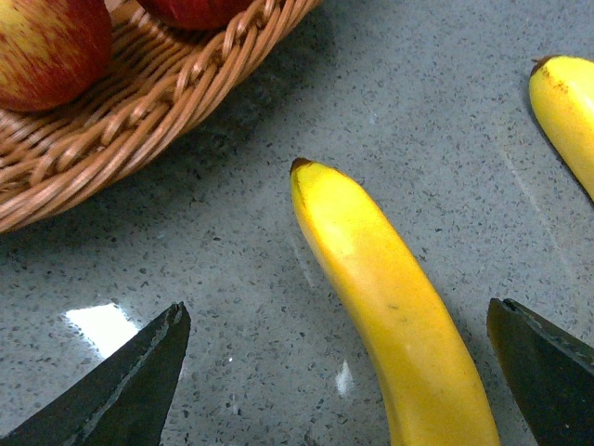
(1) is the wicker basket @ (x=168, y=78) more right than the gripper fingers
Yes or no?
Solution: No.
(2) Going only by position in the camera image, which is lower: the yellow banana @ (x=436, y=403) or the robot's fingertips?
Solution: The yellow banana @ (x=436, y=403).
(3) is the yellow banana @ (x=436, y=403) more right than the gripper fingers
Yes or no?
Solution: Yes.
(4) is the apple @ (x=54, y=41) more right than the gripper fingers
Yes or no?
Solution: No.
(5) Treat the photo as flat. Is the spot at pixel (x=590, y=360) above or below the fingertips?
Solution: Below.
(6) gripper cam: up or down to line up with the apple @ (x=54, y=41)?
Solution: Up.
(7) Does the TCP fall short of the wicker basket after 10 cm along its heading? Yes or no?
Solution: No.
